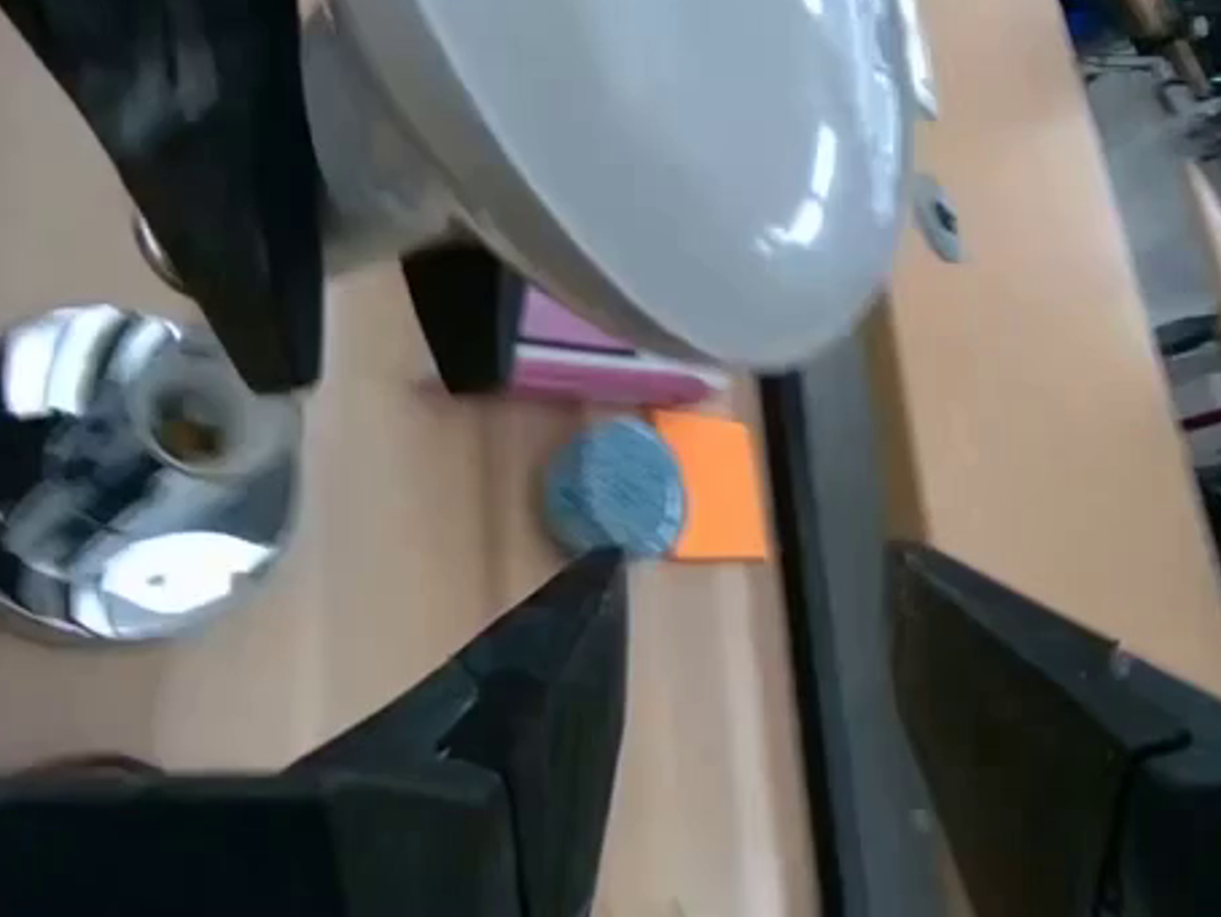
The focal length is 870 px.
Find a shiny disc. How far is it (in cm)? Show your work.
Position in the image: (87, 474)
Endpoints: (104, 305), (104, 638)
Apparent span = 638 - 305 = 333 px
True span ≈ 10.5 cm
Distance = focal length · true span / apparent span = 870 · 10.5 / 333 = 27.4 cm
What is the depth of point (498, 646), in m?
0.072
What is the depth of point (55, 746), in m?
0.239
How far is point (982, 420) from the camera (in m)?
0.626
